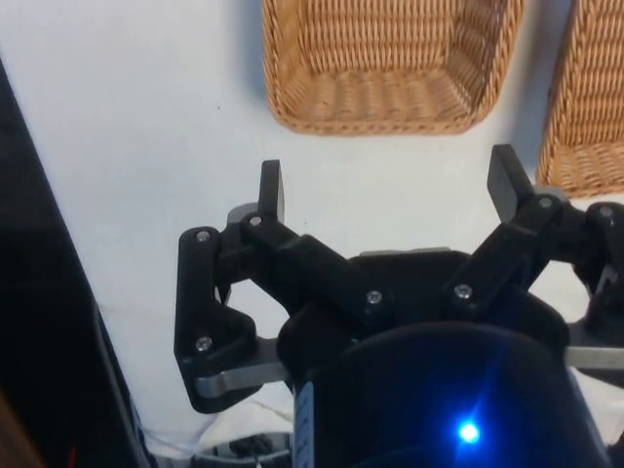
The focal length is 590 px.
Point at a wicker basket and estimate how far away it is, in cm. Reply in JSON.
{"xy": [356, 67], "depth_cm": 53.3}
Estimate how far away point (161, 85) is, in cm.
54.5
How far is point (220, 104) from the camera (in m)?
0.56
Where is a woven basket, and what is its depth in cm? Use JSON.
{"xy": [581, 161], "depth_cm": 59.7}
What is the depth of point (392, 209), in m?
0.66
